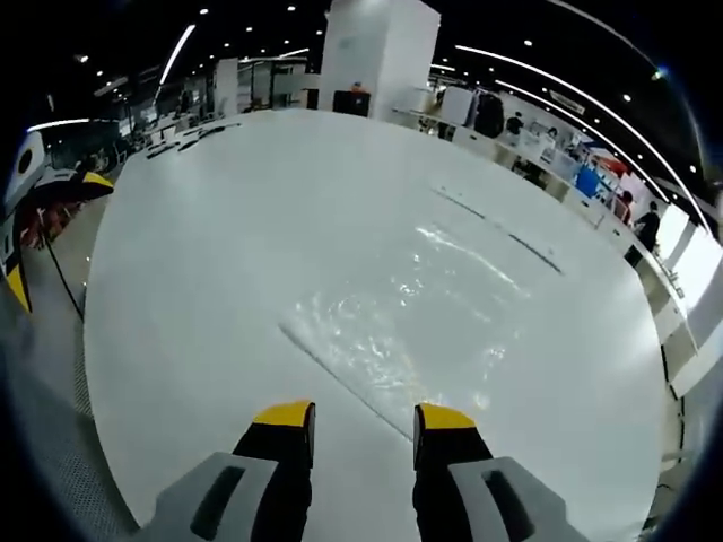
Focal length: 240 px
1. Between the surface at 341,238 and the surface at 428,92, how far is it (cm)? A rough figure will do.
260 cm or so.
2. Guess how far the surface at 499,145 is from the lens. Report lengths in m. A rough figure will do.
I'd estimate 1.63 m.
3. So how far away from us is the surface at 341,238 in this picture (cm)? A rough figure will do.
I'd estimate 26 cm.
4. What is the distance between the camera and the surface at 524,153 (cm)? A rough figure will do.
It's 149 cm away.
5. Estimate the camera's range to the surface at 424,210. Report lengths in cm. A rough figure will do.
Depth: 34 cm.
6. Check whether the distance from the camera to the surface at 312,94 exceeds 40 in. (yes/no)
Yes
